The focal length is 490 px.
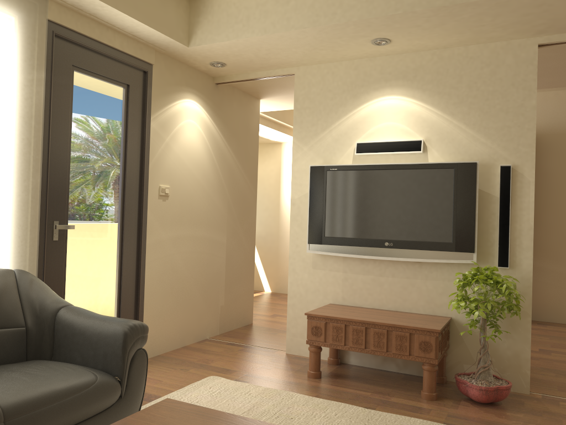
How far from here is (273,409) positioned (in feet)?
10.2

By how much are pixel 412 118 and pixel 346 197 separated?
2.74ft

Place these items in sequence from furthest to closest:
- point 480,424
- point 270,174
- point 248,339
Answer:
point 270,174, point 248,339, point 480,424

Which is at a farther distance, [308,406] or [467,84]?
[467,84]

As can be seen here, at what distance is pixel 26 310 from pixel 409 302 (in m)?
2.74

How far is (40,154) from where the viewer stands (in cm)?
317

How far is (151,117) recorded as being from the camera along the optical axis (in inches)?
162

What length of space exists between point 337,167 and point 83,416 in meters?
2.69

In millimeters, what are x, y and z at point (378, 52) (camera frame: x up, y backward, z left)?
(1311, -4028, -788)

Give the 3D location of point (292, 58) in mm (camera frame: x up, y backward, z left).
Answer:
(1329, -4233, -84)

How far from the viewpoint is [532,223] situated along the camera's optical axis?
357 centimetres

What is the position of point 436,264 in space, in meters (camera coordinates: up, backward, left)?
(-0.41, -3.86, -1.21)

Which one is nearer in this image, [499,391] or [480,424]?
[480,424]

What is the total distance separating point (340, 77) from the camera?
4274 millimetres

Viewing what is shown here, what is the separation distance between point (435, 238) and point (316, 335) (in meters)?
1.17

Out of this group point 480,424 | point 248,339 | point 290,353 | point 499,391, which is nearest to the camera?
point 480,424

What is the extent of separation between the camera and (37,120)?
124 inches

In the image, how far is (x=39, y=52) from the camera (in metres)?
3.15

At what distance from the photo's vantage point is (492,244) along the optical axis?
12.1ft

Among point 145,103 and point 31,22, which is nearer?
point 31,22

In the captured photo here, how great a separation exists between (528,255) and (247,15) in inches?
109

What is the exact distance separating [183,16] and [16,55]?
56.1 inches

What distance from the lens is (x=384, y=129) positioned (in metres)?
4.08
